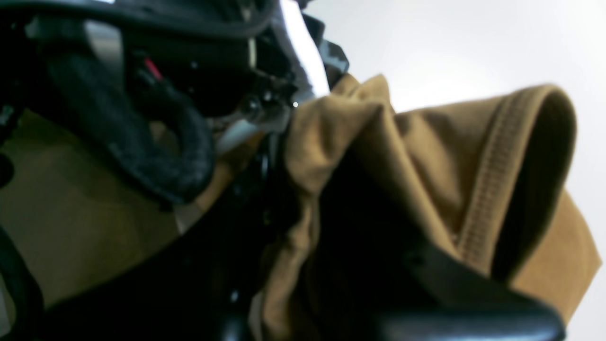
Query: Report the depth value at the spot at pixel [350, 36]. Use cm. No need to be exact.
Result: Roughly 21 centimeters from the viewpoint.
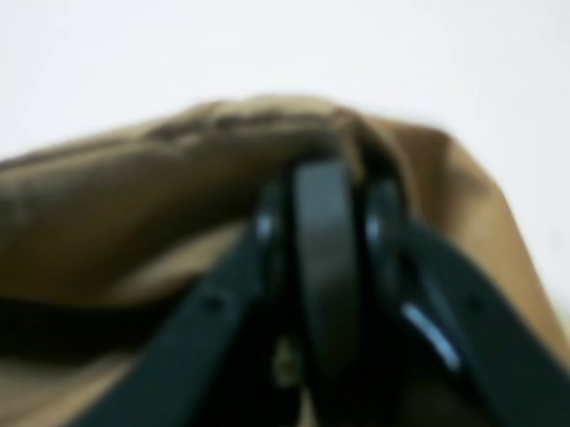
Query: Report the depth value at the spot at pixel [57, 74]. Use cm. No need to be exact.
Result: Roughly 29 centimeters from the viewpoint.
